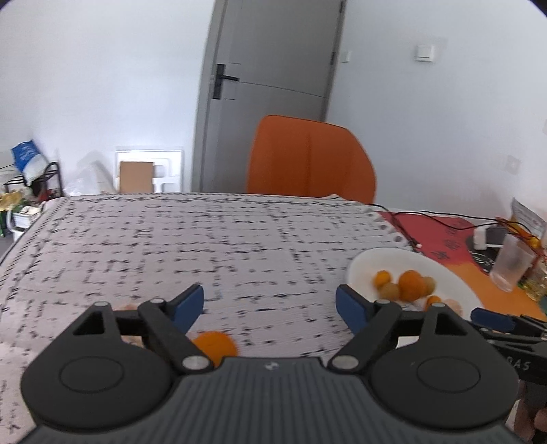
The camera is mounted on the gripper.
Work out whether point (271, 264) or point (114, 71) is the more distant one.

Point (114, 71)

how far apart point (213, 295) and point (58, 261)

~21.4 cm

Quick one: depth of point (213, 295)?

~25.9 cm

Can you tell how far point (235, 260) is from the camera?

~31.4 cm

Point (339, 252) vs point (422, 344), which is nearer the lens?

Point (422, 344)

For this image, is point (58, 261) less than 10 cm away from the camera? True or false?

False

